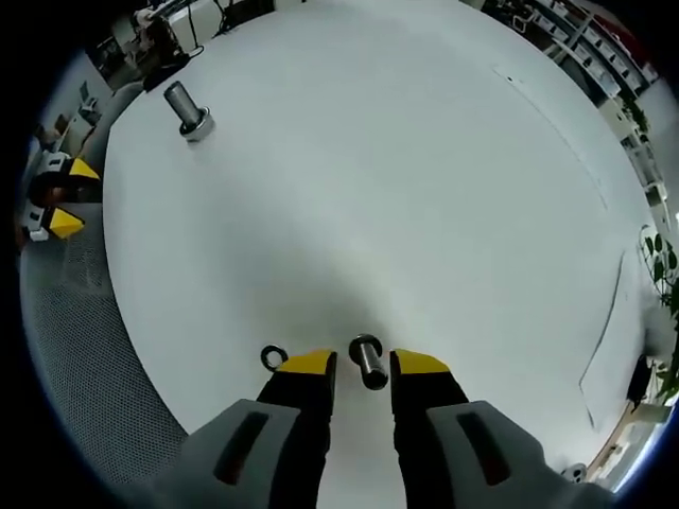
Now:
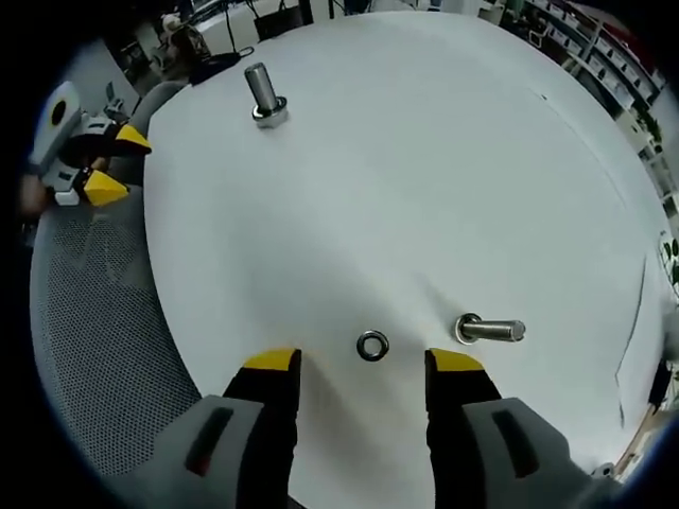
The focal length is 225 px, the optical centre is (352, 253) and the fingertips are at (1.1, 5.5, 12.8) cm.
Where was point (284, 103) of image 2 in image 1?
[208, 114]
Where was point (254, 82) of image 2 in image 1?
[173, 100]
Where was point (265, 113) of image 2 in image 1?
[190, 127]
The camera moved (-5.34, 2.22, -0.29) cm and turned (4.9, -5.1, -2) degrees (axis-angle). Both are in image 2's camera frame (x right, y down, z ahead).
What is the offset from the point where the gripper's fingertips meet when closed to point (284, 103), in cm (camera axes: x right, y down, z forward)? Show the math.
Match in image 1: (208, 114)
Lens distortion: too large to triangulate
Estimated depth ≈ 17.4 cm
Right of the camera ≈ -6.6 cm
Down from the camera ≈ -14.6 cm
Offset = (right, down, depth) − fingertips = (-6.6, -14.6, 17.4) − (1.1, 5.5, 12.8) = (-7.7, -20.1, 4.6) cm
Between the fingers? no
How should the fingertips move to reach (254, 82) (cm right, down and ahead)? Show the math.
Match in image 1: (173, 100)
Lens distortion: too large to triangulate
Estimated depth ≈ 13.6 cm
Right of the camera ≈ -8.5 cm
Down from the camera ≈ -14.8 cm
Offset = (right, down, depth) − fingertips = (-8.5, -14.8, 13.6) − (1.1, 5.5, 12.8) = (-9.6, -20.3, 0.8) cm
Between the fingers? no
